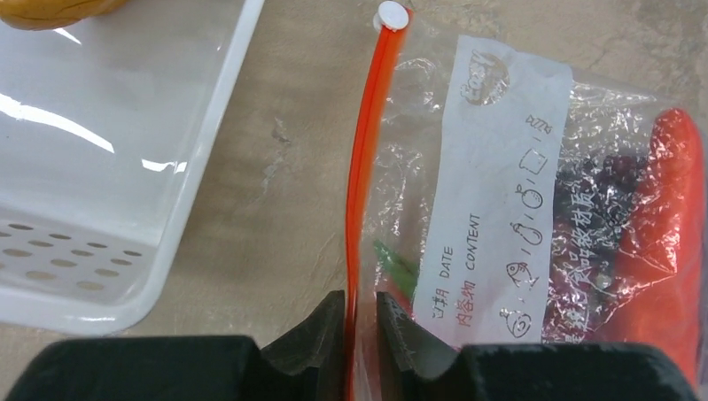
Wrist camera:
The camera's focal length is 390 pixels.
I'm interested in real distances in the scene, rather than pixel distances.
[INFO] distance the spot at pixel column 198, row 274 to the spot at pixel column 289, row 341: 0.14m.
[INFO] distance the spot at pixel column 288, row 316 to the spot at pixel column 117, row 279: 0.10m.
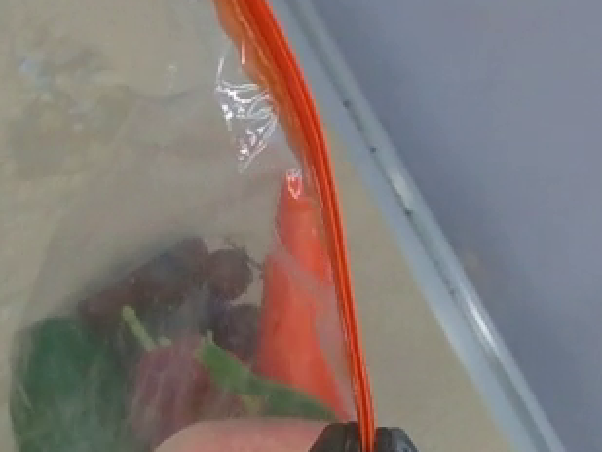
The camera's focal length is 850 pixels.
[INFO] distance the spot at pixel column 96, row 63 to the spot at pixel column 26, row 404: 0.20m.
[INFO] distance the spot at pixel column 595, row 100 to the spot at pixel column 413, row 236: 0.15m.
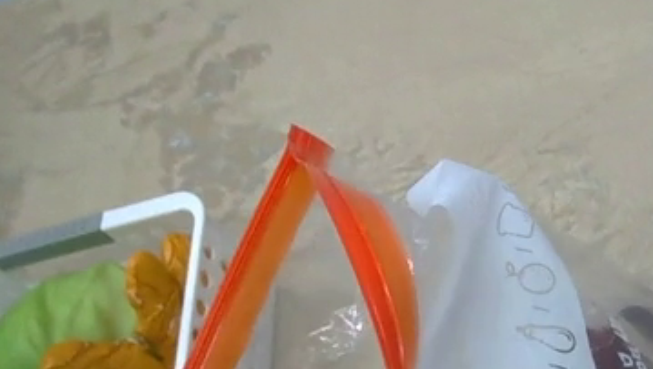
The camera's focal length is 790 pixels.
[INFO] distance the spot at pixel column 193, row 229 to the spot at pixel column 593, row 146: 0.20m.
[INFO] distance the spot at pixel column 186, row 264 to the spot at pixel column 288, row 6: 0.25m.
